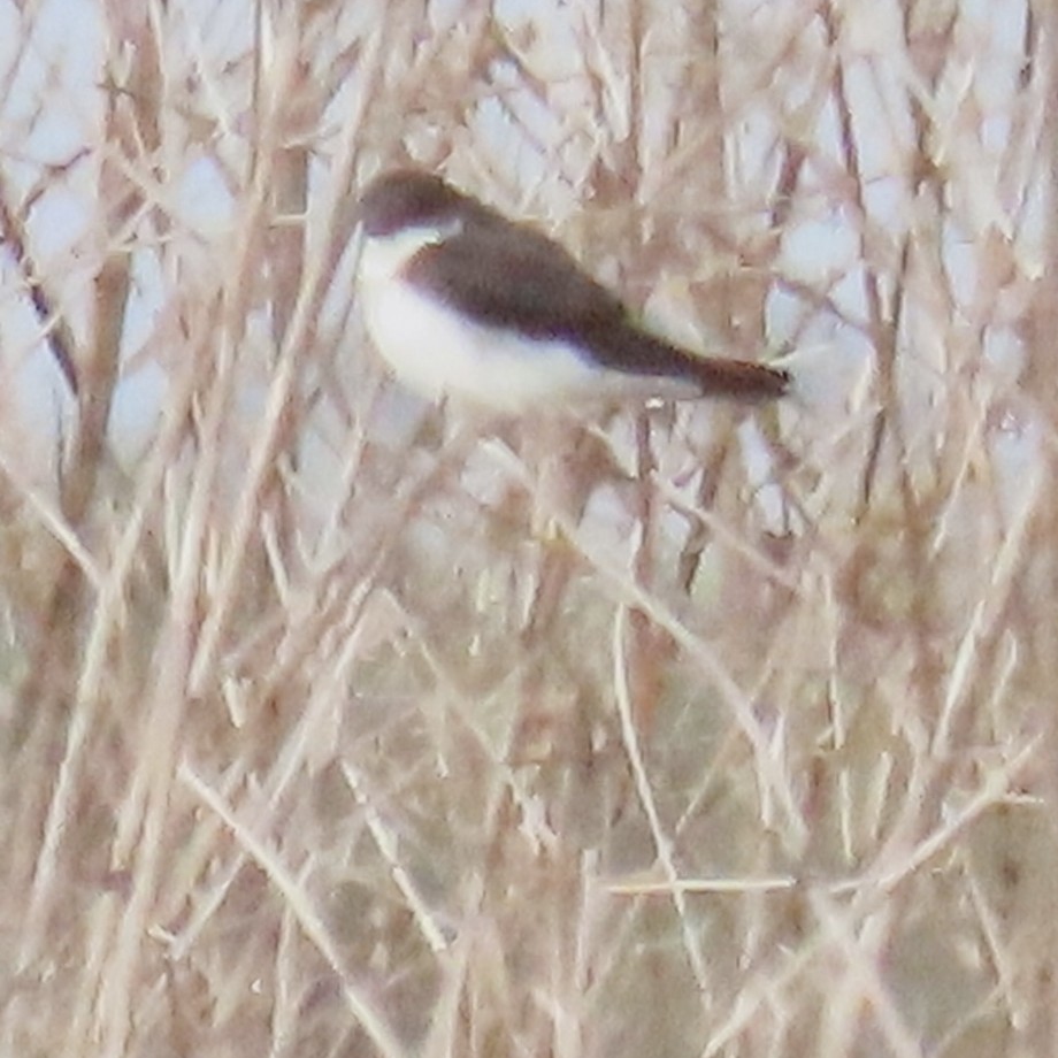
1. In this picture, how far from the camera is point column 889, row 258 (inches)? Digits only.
36.8
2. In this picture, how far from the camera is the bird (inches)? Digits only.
39.7
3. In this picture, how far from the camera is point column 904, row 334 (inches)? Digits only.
38.4
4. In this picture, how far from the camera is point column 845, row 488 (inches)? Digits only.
39.7
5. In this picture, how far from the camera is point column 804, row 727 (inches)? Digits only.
40.1
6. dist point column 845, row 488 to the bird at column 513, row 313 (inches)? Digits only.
3.9
